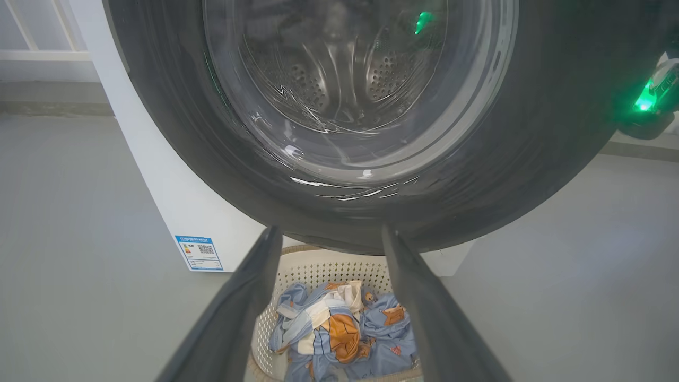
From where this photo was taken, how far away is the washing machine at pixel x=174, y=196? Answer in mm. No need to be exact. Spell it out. three hundred ninety-six millimetres
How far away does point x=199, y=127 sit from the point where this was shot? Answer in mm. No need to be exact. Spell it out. two hundred ninety-eight millimetres
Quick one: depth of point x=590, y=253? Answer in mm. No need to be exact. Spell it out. six hundred fifty-six millimetres
